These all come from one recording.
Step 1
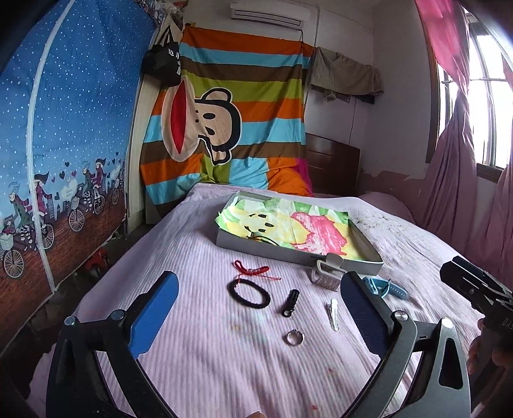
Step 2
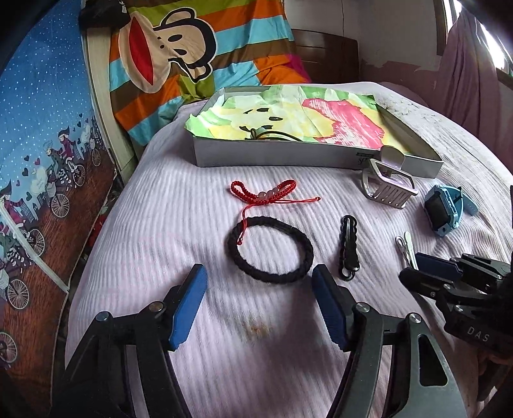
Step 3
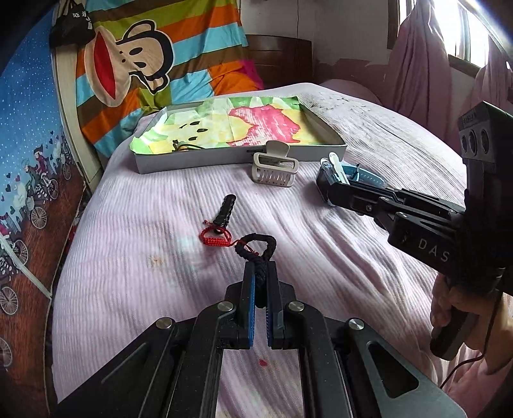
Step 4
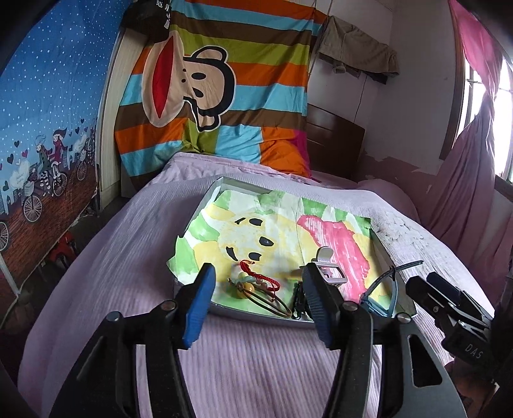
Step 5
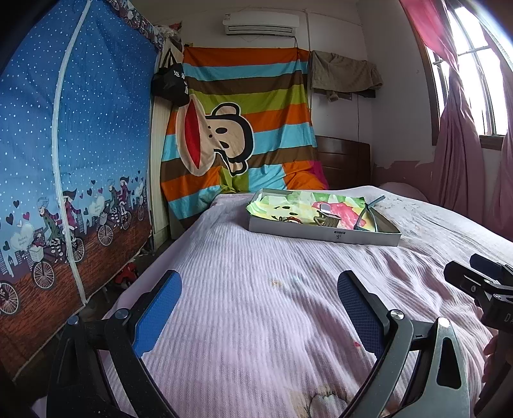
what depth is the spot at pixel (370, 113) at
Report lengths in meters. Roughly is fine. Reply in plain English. In camera coordinates, the spot at pixel (370, 113) has a depth of 1.66 m.
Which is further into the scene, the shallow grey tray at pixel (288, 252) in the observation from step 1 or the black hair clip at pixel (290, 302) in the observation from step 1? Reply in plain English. Comparing how far the shallow grey tray at pixel (288, 252) in the observation from step 1 and the black hair clip at pixel (290, 302) in the observation from step 1 are from the camera, the farther is the shallow grey tray.
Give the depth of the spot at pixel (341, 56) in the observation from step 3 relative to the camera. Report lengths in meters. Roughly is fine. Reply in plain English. The distance from the camera to the spot at pixel (341, 56) in the observation from step 3 is 1.09 m.
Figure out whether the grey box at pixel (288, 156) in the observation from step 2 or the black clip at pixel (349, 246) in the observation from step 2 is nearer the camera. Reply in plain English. When the black clip at pixel (349, 246) in the observation from step 2 and the grey box at pixel (288, 156) in the observation from step 2 are compared by distance to the camera, the closer is the black clip.
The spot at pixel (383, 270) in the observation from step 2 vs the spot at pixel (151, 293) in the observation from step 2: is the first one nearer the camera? No
